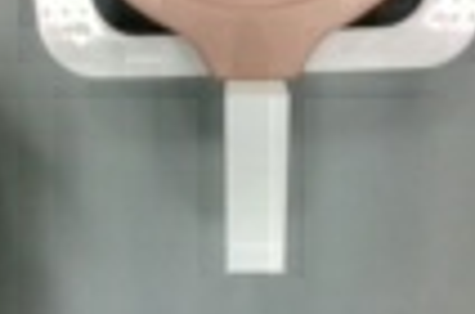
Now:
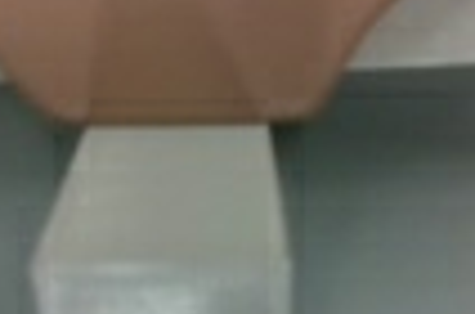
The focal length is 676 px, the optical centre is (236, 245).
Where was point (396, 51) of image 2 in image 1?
[328, 65]
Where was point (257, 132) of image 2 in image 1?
[280, 81]
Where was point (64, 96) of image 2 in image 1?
[222, 69]
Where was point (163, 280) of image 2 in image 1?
[258, 99]
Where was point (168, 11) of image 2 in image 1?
[255, 44]
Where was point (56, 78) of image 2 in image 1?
[220, 64]
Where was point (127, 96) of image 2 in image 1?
[241, 70]
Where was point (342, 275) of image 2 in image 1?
[319, 191]
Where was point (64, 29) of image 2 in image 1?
[225, 49]
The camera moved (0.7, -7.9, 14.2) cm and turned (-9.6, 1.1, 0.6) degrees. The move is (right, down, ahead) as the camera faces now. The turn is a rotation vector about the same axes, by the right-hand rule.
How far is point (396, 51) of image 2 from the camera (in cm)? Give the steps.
Match in image 1: (328, 65)
Lens distortion: small
With the camera's turn undone = (328, 65) rotated by (9.6, -1.1, -0.6) degrees = (317, -64)
Parallax in y = -64 - 51 = -115 px
Pixels from centre = -64 - 245 = -309 px
Depth = (focal length * move down - pixels from centre * move ahead) / parallax = (676 * (-7.9) - (-309) * 14.2) / (-115) = (-5340.4 - (-4387.8)) / (-115) = -952.6 / (-115) = 8.3 cm
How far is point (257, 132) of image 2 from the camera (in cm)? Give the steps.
Match in image 1: (280, 81)
Lens distortion: small
With the camera's turn undone = (280, 81) rotated by (9.6, -1.1, -0.6) degrees = (267, -45)
Parallax in y = -45 - 132 = -177 px
Pixels from centre = -45 - 245 = -290 px
Depth = (focal length * move down - pixels from centre * move ahead) / parallax = (676 * (-7.9) - (-290) * 14.2) / (-177) = (-5340.4 - (-4118)) / (-177) = -1222.4 / (-177) = 6.9 cm
